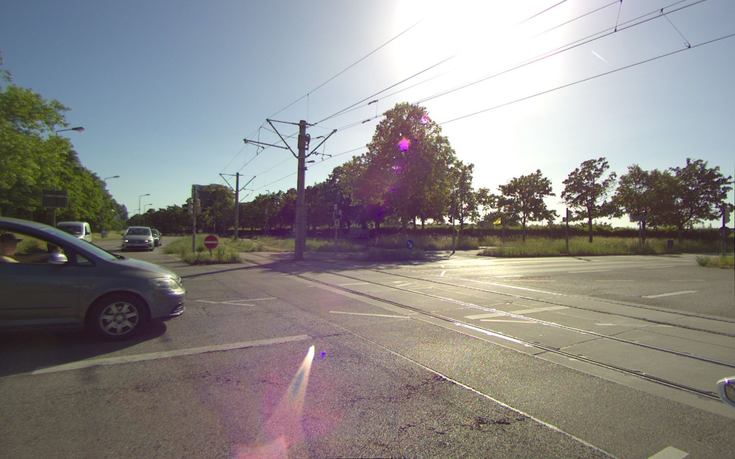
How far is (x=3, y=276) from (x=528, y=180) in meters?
47.7

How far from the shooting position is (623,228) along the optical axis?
63872 mm

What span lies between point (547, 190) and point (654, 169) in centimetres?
1709

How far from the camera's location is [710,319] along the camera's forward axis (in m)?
7.13

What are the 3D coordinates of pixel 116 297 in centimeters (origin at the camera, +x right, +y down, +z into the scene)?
(-336, 83, 498)

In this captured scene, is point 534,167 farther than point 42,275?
Yes

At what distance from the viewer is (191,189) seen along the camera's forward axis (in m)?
20.4

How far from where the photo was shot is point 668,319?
7.04 meters

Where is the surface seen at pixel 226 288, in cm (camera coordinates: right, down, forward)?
(-352, 133, 919)

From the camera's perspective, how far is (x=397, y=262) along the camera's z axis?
17982 millimetres

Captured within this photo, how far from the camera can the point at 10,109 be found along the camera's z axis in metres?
21.2

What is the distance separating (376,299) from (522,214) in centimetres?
4500

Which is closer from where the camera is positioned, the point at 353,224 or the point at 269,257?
the point at 269,257

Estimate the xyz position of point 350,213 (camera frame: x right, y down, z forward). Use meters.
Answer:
(-3.05, -2.80, 59.27)

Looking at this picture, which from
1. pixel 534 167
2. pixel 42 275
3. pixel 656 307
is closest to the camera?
pixel 42 275

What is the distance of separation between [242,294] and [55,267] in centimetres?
412

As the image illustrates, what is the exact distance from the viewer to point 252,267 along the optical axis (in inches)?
548

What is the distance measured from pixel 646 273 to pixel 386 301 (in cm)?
1277

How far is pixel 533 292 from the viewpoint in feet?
32.2

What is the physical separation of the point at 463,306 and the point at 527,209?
46.1 meters

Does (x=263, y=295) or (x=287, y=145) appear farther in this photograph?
(x=287, y=145)

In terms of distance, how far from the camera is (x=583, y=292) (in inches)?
400

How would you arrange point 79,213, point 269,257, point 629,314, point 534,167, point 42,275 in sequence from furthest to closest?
point 79,213
point 534,167
point 269,257
point 629,314
point 42,275
